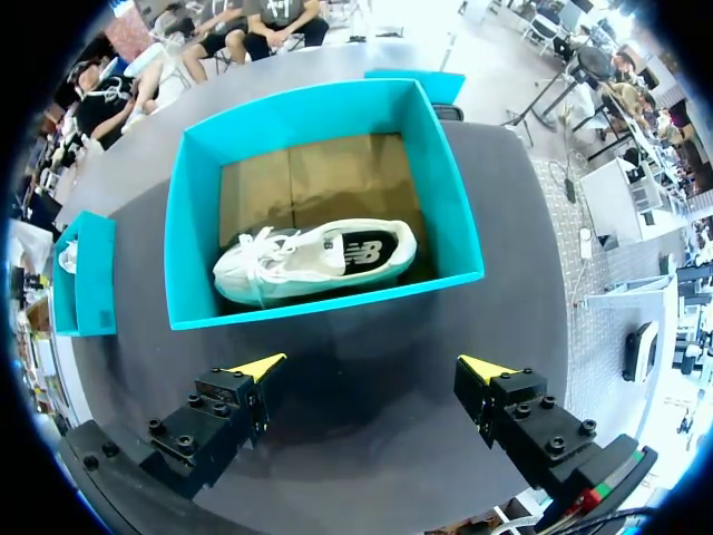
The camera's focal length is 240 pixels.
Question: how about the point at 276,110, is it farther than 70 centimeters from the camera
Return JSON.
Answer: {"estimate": false}

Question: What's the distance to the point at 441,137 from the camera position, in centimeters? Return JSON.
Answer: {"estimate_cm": 24.5}

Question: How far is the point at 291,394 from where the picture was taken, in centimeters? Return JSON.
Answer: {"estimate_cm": 33.7}

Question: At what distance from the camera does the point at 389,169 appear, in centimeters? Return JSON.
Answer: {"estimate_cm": 37.8}

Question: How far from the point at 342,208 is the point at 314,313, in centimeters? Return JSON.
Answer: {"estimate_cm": 17.2}

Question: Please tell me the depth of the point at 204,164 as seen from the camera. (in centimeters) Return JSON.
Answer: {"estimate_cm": 29.2}

